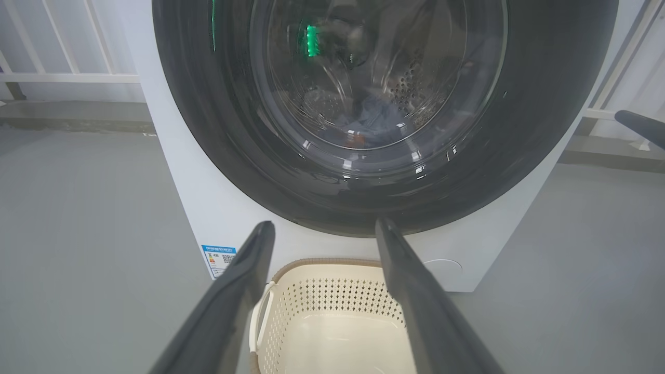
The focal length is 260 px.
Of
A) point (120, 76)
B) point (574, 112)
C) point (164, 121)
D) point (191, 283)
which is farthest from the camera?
point (120, 76)

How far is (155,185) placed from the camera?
0.778 meters

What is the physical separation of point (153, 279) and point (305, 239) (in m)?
0.377

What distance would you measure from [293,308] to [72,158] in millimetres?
986

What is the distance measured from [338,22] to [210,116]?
18.7 centimetres

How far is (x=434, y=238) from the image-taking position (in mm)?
438

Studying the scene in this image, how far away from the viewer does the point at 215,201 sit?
40.9cm

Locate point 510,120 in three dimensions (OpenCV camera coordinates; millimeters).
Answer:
(205, -73, 286)

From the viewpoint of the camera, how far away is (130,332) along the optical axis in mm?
455

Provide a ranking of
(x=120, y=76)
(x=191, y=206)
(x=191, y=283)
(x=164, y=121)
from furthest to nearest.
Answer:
(x=120, y=76) → (x=191, y=283) → (x=191, y=206) → (x=164, y=121)

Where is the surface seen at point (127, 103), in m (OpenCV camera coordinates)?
(-0.866, -0.343, 1.037)

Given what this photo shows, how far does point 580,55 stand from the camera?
0.766ft

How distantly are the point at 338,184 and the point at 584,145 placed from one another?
1.445 meters

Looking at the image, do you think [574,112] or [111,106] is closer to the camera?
[574,112]

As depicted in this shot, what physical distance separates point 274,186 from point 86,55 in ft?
3.554

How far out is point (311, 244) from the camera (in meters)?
0.456

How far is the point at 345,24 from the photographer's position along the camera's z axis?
29.1 cm

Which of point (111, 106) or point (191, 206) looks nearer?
point (191, 206)

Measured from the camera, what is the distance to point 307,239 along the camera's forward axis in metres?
0.449

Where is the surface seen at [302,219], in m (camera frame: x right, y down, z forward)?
(-0.044, 0.053, 0.376)

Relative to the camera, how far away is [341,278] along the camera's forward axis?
1.525 feet

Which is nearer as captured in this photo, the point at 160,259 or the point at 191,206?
the point at 191,206

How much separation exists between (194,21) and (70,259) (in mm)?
663
